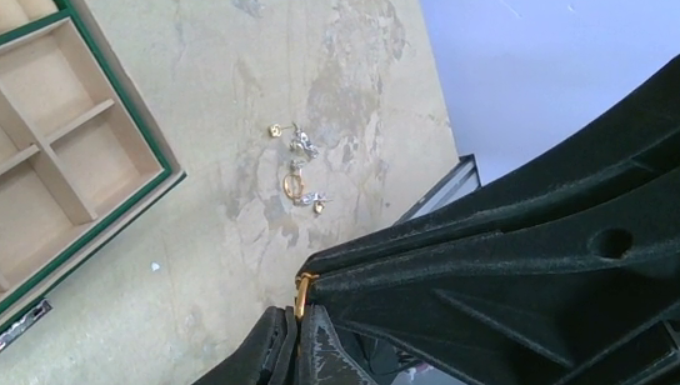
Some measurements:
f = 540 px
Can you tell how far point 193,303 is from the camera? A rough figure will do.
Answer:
around 14 in
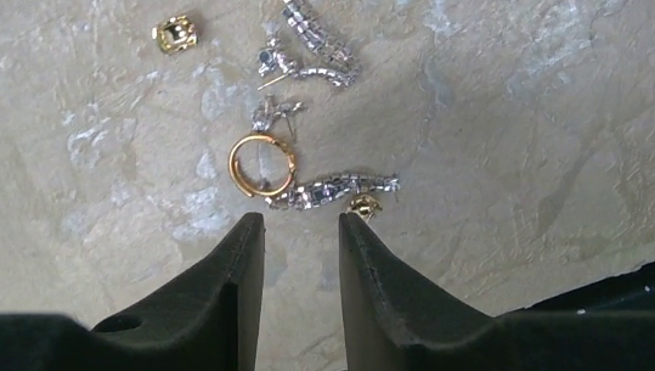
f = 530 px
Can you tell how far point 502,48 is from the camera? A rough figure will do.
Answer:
around 6 in
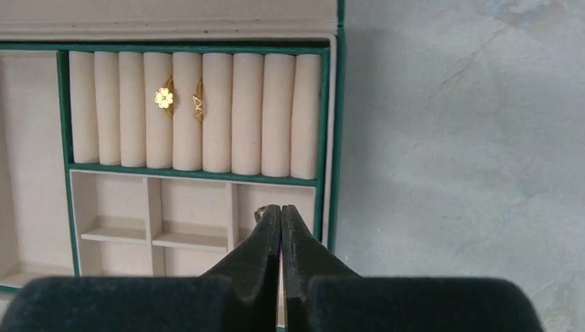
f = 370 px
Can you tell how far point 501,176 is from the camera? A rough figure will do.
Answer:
around 9 in
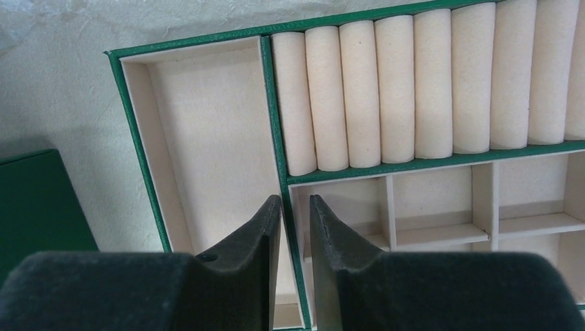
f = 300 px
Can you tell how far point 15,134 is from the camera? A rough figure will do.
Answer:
around 6 in
